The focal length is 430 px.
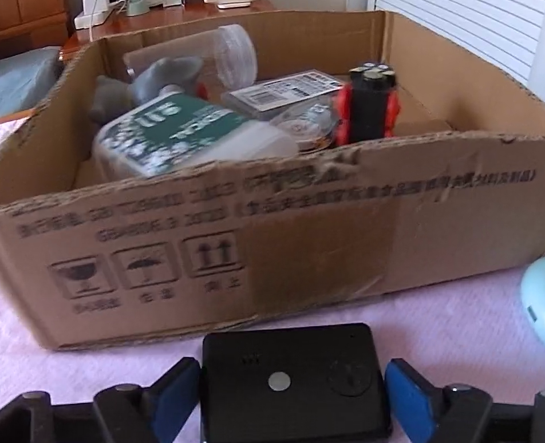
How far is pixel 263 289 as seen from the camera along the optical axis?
0.161m

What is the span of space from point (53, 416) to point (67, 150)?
0.180 m

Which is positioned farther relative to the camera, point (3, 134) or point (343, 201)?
point (3, 134)

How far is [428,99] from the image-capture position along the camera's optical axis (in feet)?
0.971

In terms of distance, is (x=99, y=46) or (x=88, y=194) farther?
(x=99, y=46)

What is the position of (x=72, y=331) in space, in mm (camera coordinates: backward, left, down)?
(-156, 82, 43)

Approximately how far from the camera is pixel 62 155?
0.215 meters

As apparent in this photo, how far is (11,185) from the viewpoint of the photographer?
0.508ft

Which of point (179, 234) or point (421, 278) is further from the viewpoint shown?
point (421, 278)

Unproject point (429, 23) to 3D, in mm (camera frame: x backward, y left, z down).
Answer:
(-871, -355, -470)

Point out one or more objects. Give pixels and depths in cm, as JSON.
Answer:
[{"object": "flat black box", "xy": [293, 388], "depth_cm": 13.7}, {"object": "cardboard box", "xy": [356, 236], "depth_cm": 15.2}, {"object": "green-labelled bottle", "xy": [184, 136], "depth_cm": 18.2}]

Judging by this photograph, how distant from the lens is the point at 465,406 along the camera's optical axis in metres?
0.082

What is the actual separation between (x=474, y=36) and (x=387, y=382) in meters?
0.799

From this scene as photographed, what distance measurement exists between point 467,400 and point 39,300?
0.477 feet

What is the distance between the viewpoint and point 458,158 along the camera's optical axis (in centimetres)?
13.7

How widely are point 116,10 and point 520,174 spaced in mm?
1072

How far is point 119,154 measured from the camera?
0.183 metres

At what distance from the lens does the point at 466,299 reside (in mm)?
182
